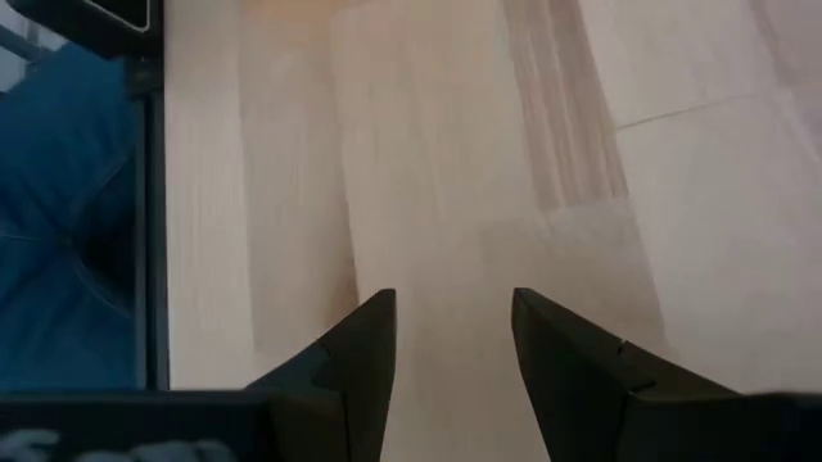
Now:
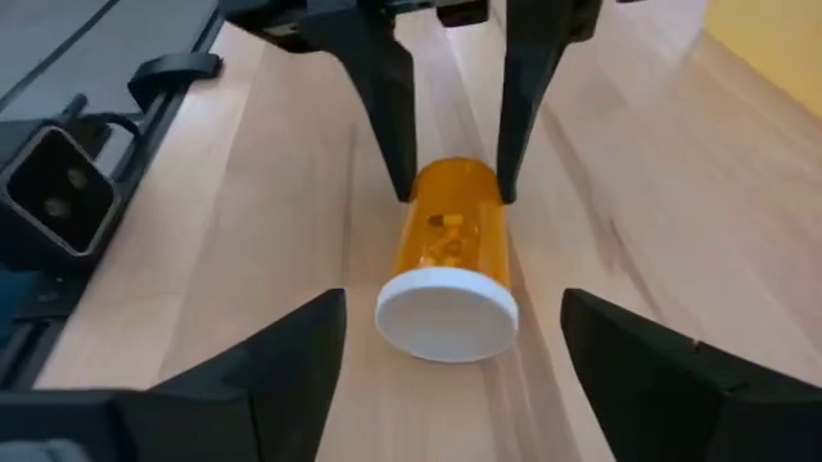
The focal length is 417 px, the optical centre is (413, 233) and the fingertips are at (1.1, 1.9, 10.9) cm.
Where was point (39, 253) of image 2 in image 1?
[111, 35]
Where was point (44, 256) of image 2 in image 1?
[117, 37]
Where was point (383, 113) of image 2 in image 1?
out of view
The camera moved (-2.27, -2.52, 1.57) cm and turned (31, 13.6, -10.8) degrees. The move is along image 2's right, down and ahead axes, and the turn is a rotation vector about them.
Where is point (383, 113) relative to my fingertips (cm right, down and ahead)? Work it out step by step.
In image 1: out of view, so can't triangulate
Depth by eye: about 16.6 cm
Right of the camera = (x - centre x) * depth / focal length = (383 - 413) * 16.6 / 417 = -1.2 cm
Down from the camera = (y - centre y) * depth / focal length = (113 - 233) * 16.6 / 417 = -4.8 cm
Offset = (right, down, depth) - fingertips = (-1.2, -4.8, 16.6) - (1.1, 1.9, 10.9) = (-2.3, -6.7, 5.7) cm
Between the fingers? no
